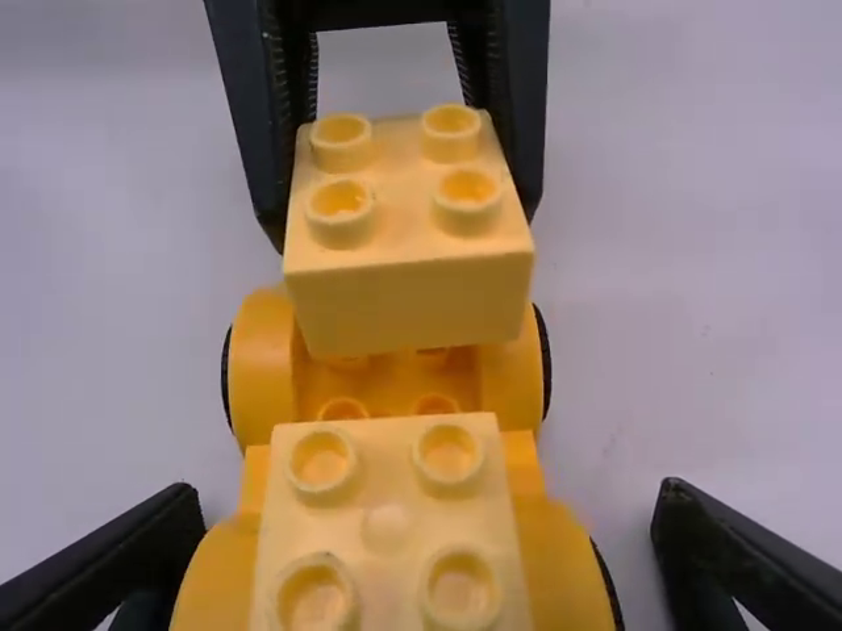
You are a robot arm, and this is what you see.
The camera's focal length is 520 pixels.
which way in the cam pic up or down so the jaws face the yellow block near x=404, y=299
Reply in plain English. Up.
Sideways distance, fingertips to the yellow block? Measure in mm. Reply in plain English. For the yellow block: 3 mm to the left.
